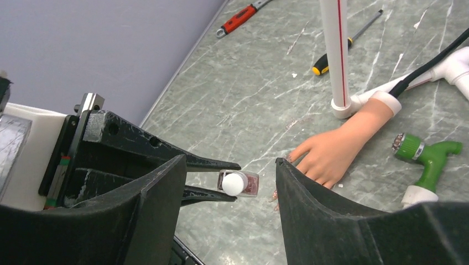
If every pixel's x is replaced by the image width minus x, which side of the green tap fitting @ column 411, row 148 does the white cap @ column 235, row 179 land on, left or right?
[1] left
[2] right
[2]
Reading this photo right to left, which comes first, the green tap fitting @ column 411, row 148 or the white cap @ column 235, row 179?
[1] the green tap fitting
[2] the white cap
[1]
